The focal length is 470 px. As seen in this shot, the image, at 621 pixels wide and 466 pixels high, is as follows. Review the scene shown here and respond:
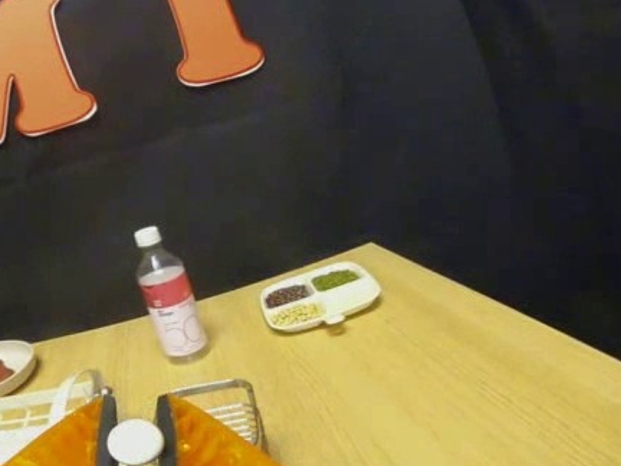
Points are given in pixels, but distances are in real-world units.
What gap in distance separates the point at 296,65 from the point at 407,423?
66.8 cm

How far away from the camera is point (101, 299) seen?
30.28 inches

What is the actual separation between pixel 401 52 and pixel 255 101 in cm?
31.3

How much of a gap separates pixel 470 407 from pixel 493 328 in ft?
0.41

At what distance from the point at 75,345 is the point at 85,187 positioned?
30.8cm

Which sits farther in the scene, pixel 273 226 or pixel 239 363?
pixel 273 226

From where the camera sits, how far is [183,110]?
0.74 m

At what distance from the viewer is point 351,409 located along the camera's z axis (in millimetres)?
405

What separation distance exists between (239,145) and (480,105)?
0.52 meters

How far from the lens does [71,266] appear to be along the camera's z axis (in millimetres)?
742

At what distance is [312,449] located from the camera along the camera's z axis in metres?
0.36

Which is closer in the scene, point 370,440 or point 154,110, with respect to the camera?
point 370,440

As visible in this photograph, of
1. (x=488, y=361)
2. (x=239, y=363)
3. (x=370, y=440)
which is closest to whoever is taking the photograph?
(x=370, y=440)

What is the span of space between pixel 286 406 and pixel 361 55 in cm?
68.0

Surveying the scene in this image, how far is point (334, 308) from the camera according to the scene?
22.58 inches

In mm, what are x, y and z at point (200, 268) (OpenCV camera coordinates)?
(-190, 71, 808)

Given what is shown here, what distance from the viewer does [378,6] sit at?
80.1 centimetres

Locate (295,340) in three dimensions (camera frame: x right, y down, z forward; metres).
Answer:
(-0.012, 0.142, 0.543)

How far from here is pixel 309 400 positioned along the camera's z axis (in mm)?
429

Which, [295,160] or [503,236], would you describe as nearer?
[295,160]

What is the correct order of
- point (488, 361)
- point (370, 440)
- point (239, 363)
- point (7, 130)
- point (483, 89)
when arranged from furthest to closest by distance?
point (483, 89) → point (7, 130) → point (239, 363) → point (488, 361) → point (370, 440)

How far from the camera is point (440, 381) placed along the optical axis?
0.42 meters

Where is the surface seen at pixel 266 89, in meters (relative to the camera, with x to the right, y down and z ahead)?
(-0.064, -0.280, 0.778)
